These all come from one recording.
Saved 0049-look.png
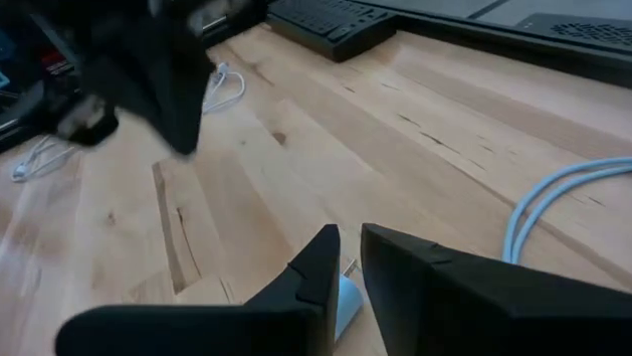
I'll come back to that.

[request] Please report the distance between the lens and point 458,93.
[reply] Roughly 0.297 m.
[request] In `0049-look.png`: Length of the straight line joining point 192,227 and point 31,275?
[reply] About 0.166 m, straight-line.
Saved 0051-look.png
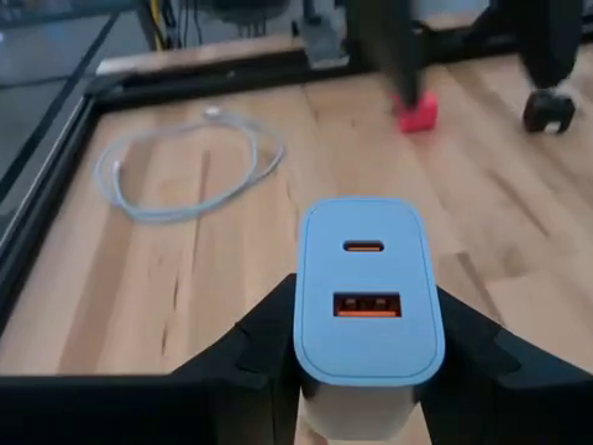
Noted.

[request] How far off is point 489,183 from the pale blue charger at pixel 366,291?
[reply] Close to 0.339 m.
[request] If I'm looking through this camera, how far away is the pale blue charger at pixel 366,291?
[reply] Estimated at 0.078 m.
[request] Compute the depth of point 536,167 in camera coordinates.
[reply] I'd estimate 0.375 m.
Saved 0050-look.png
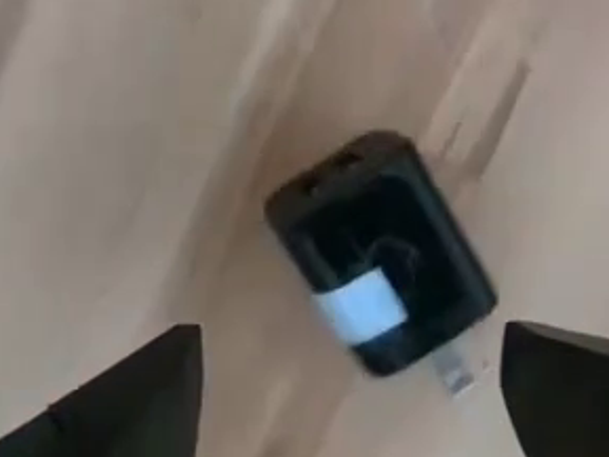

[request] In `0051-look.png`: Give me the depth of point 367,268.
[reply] It's roughly 0.082 m from the lens.
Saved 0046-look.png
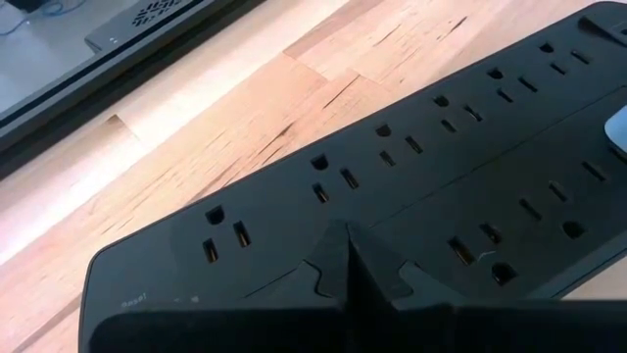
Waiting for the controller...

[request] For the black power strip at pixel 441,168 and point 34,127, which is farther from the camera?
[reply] point 34,127
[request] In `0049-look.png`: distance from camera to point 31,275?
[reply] I'd say 0.299 m.
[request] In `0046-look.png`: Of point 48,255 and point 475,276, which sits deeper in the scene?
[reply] Point 48,255 is deeper.
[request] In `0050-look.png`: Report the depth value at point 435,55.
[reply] Point 435,55 sits about 0.154 m away.
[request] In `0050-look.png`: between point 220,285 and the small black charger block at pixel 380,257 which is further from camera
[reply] My answer is point 220,285.
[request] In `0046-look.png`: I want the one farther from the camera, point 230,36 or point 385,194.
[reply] Looks like point 230,36.
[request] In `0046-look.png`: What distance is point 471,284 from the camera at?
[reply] Depth: 0.109 m.
